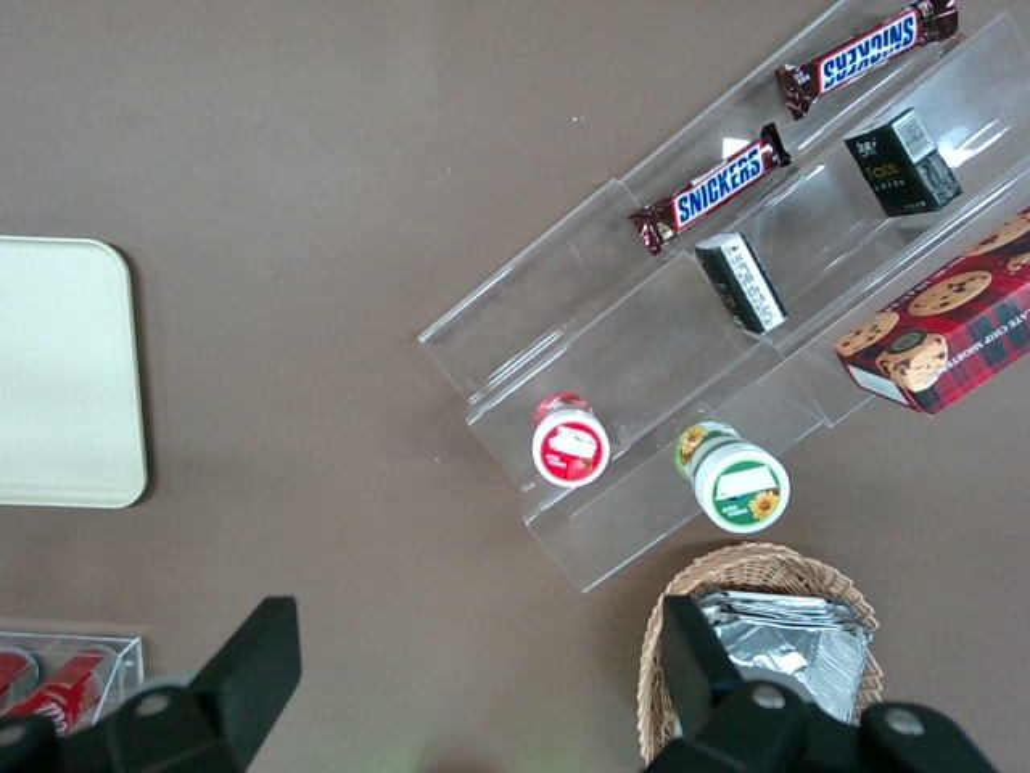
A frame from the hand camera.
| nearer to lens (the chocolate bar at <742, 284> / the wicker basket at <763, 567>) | the chocolate bar |
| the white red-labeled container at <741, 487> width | 0.048m |
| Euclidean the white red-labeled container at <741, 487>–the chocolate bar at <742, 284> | 0.145m |
